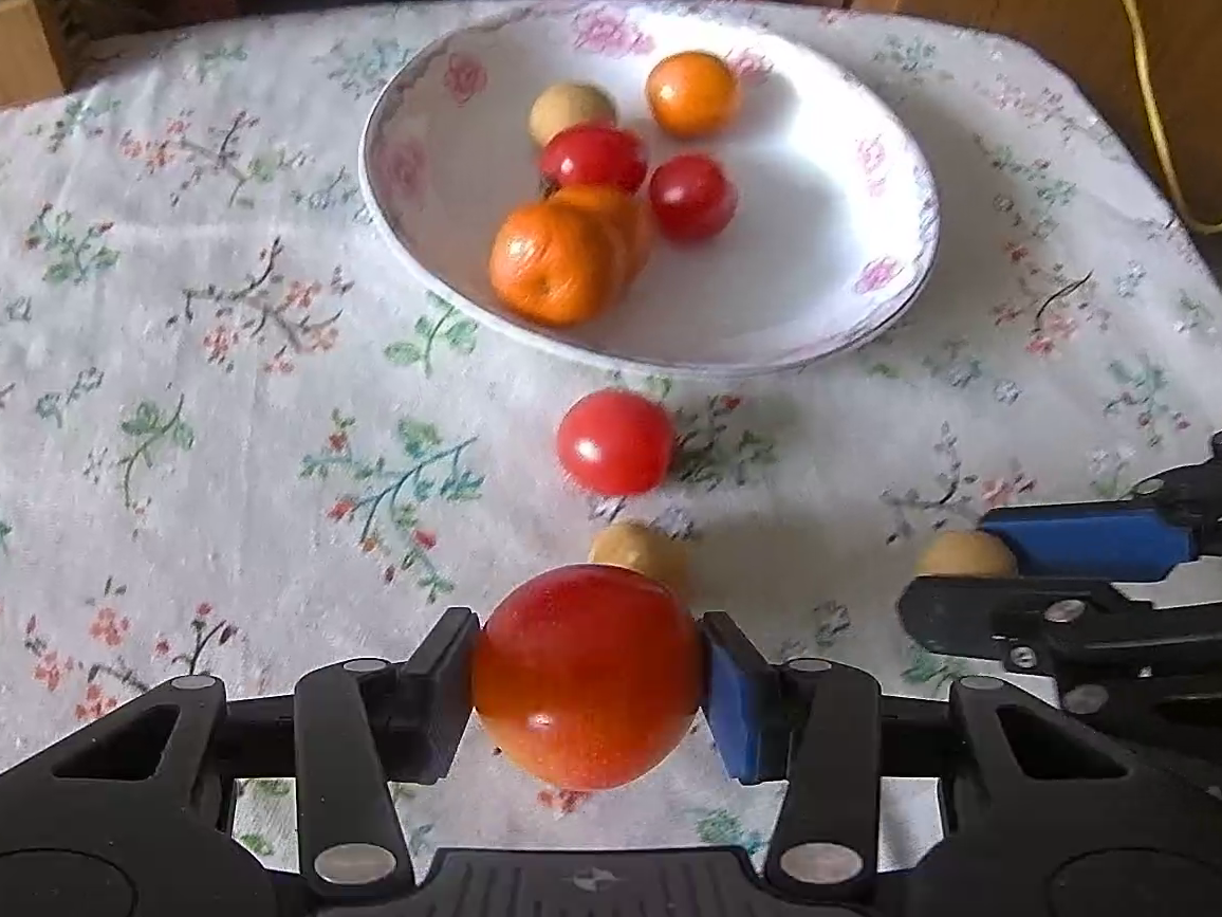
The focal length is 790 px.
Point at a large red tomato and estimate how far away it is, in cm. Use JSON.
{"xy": [588, 676], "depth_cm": 12.3}
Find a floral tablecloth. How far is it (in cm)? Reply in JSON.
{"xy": [68, 390], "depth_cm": 19.7}
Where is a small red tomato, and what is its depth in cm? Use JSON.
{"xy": [614, 441], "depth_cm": 19.0}
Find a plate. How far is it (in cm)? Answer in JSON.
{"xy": [898, 263], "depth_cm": 21.9}
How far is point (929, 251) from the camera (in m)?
0.21
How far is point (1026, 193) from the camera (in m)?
0.29
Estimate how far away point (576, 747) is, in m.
0.12
